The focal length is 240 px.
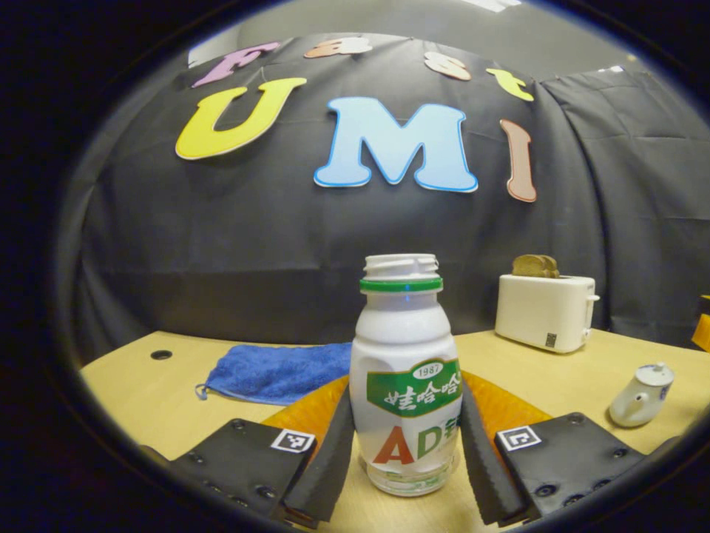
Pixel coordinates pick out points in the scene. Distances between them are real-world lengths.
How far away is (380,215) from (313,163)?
0.659 ft

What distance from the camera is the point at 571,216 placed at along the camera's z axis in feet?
1.71

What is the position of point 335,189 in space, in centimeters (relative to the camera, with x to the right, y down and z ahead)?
(-4.8, -18.3, 48.8)

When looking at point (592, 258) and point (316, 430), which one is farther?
point (592, 258)

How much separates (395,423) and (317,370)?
274mm

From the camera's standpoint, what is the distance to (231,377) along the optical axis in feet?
0.91

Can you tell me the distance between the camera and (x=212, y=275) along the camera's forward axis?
0.47 metres

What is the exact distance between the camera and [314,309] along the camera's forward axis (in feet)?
1.65

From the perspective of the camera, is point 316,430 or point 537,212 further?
point 537,212

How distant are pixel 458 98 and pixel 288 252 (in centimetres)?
68.7

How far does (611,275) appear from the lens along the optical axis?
44.4 centimetres

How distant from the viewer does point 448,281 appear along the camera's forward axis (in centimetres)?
52.2

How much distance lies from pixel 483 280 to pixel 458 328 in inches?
5.96

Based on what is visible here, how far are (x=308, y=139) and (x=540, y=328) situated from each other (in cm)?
68.9

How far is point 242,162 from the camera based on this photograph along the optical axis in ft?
1.51

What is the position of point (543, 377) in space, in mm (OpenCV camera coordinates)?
(284, 205, 250)

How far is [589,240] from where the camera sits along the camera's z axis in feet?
1.61

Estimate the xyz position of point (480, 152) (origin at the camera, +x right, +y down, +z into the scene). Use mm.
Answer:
(319, -360, 514)

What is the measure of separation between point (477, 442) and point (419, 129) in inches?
25.45

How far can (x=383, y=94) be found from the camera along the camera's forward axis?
0.48 meters
